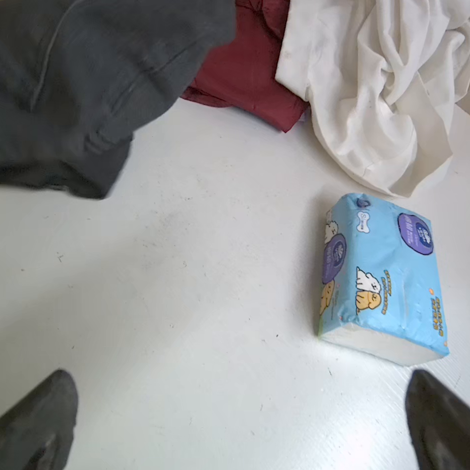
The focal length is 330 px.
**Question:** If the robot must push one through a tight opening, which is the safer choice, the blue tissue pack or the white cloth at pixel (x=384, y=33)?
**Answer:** The blue tissue pack

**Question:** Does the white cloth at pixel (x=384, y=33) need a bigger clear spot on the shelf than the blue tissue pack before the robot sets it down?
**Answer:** Yes

